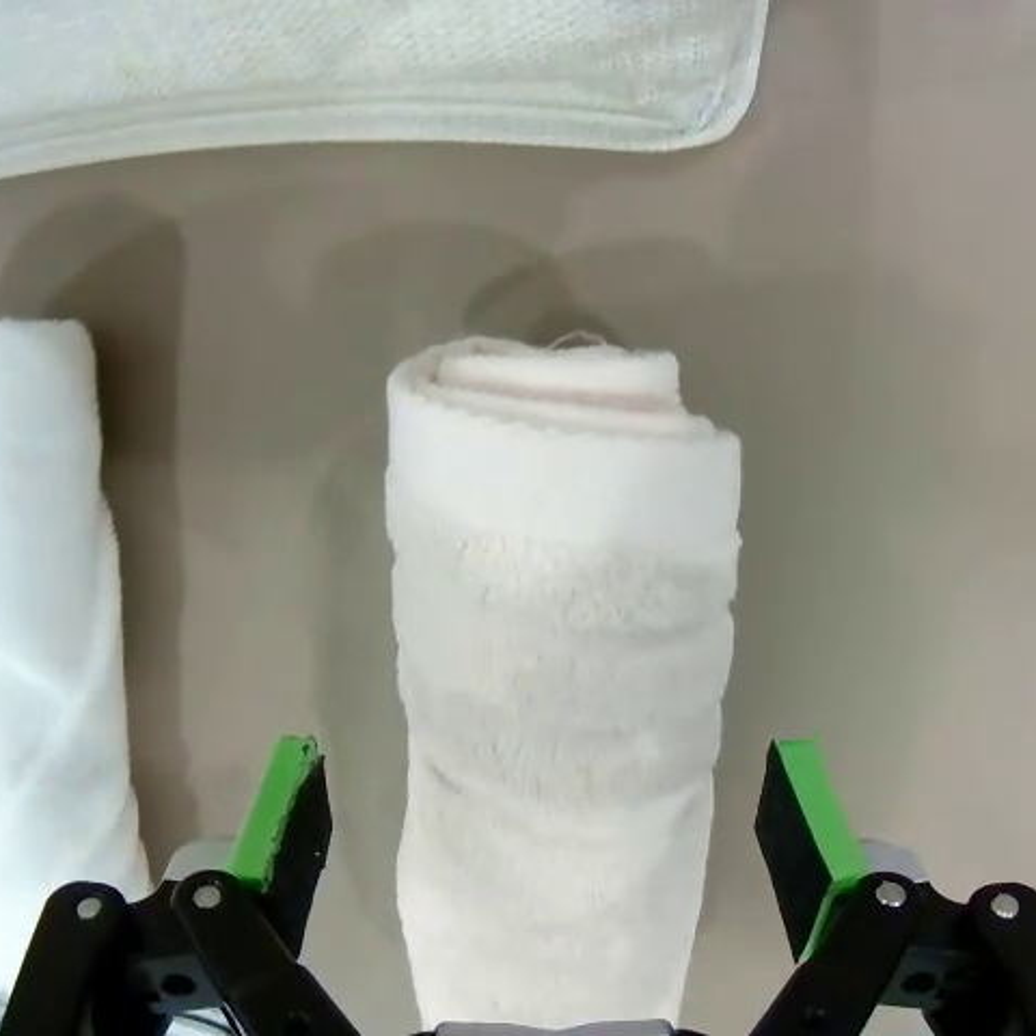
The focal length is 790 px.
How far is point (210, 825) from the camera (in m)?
0.237
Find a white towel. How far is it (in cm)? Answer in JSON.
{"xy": [564, 506], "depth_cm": 12.9}
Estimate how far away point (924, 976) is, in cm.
8.9
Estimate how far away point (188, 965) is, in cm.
8.2
